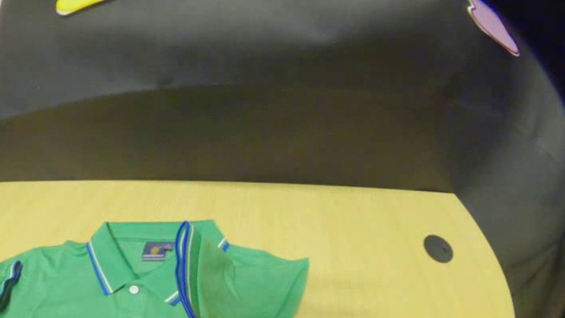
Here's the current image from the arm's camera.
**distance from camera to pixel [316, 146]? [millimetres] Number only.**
351

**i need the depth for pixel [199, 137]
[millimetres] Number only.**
328

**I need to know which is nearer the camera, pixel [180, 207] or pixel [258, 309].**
pixel [258, 309]

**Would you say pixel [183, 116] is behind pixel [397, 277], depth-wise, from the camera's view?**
yes

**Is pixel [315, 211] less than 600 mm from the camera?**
yes

